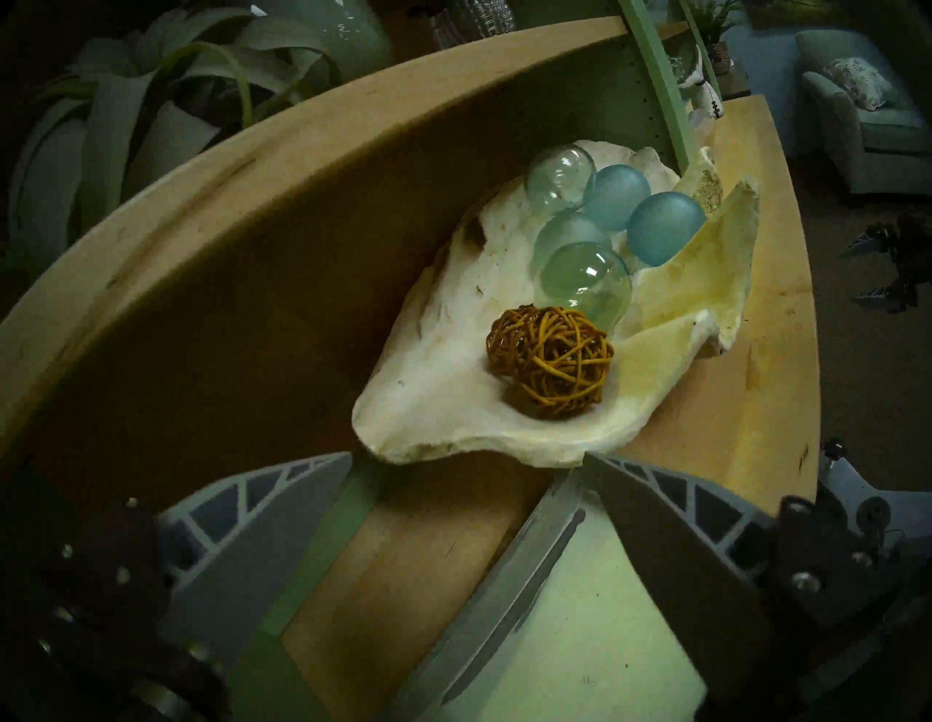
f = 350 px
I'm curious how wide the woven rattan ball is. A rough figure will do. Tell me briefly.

The woven rattan ball measures 71 millimetres across.

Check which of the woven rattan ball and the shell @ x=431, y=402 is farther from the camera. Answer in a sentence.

Of the woven rattan ball and the shell @ x=431, y=402, the camera is farther from the shell.

